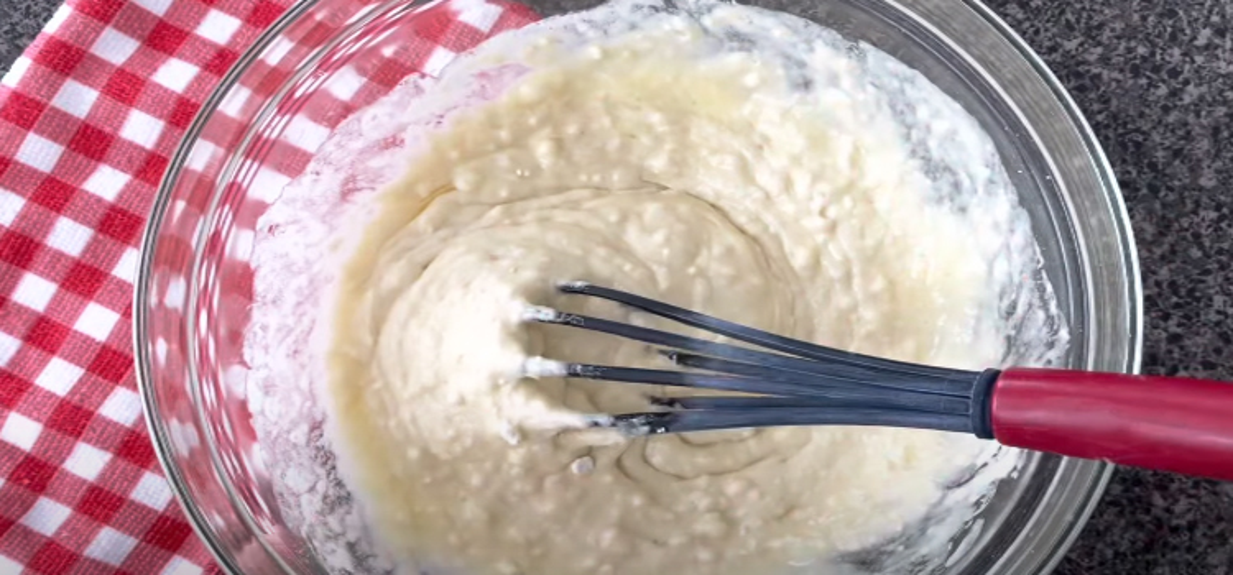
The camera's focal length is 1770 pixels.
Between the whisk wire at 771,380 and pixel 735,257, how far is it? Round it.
approx. 6 cm
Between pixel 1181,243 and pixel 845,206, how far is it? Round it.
approx. 10 cm
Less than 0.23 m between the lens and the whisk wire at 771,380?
no
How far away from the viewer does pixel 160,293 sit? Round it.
approx. 47 cm
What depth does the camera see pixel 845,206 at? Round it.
approx. 49 cm
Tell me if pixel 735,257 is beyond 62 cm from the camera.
no
